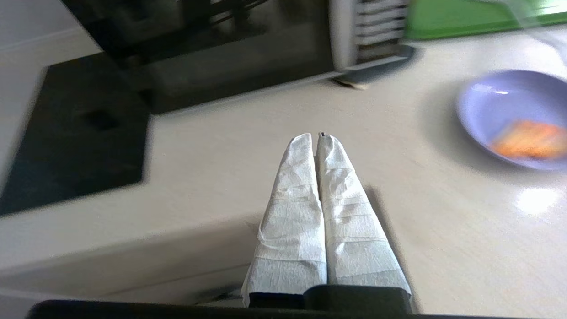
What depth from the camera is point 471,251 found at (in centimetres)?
39.0

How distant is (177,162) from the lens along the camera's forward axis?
552 mm

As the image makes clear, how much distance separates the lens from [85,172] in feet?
1.90

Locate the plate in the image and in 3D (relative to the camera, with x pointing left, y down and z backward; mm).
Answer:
(507, 109), at (-376, -84, -489)

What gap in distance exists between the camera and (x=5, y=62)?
0.80 meters

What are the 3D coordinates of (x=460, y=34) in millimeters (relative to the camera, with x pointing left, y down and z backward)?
(-352, -248, -580)

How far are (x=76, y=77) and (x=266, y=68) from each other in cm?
56.8

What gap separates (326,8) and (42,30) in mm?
768

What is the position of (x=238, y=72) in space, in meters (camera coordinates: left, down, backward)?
(0.080, -0.152, -0.518)

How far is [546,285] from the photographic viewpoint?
1.173 ft

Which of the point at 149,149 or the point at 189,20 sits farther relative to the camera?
the point at 149,149

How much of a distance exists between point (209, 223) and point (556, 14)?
73.5 centimetres

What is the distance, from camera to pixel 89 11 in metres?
0.40

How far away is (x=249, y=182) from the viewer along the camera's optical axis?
500mm

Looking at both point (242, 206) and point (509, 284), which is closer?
point (509, 284)

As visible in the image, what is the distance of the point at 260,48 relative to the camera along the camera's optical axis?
19.16 inches

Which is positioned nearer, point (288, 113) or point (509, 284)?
point (509, 284)

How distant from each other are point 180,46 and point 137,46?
63 mm
